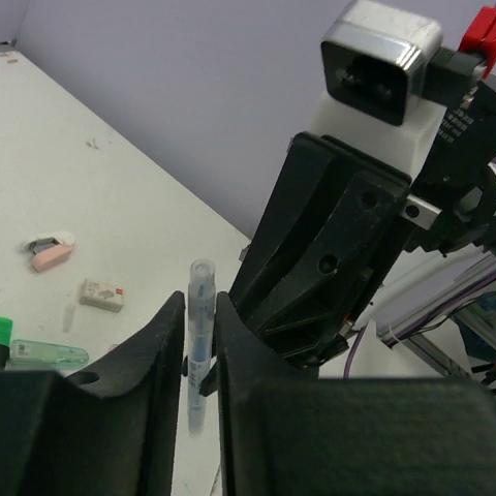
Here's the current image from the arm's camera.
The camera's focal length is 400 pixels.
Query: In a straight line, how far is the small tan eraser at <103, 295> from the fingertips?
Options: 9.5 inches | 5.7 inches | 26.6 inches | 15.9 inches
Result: 15.9 inches
